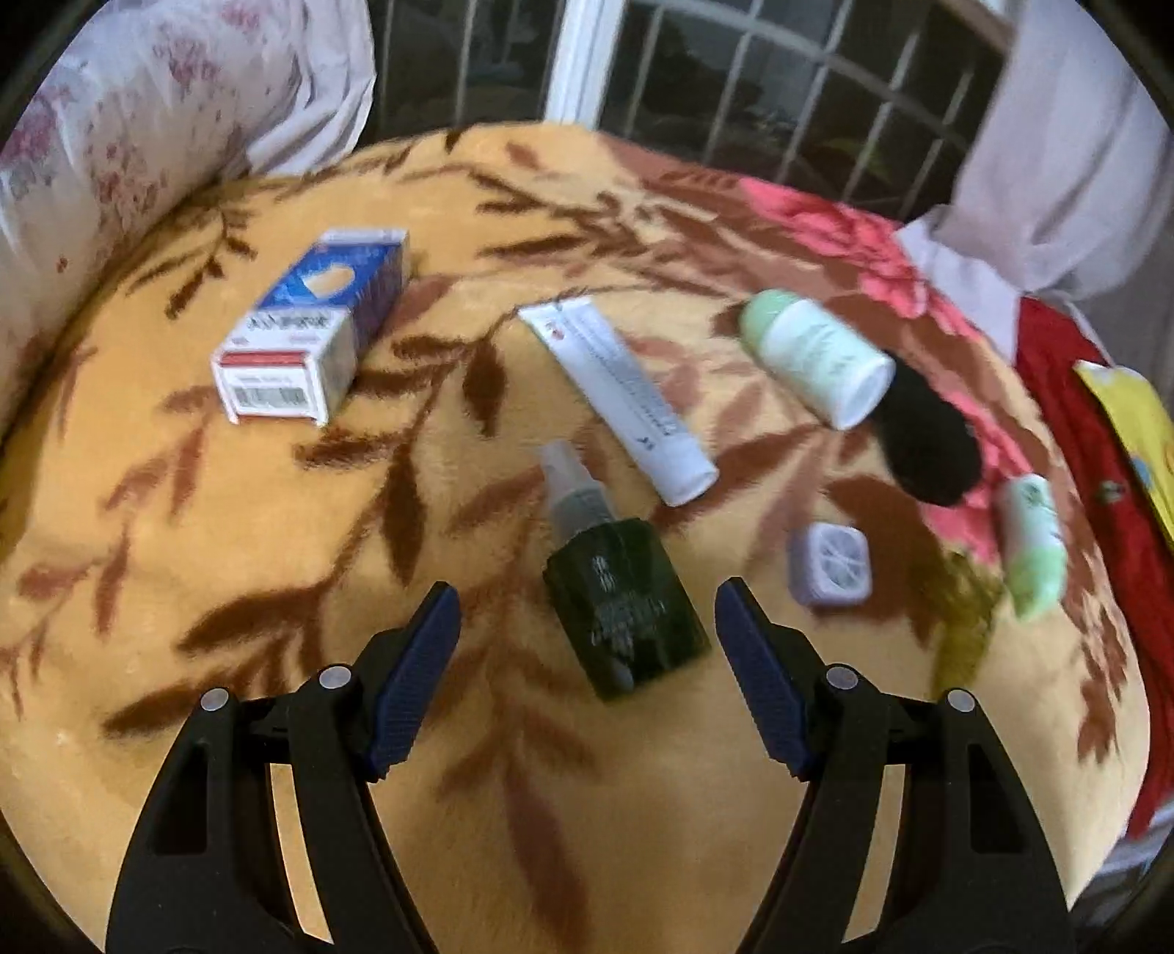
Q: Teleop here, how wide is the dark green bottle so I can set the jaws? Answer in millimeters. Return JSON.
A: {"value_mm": 37}
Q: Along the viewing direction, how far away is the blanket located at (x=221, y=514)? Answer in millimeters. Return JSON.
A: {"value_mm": 123}
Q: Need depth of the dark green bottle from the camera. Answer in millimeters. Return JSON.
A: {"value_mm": 121}
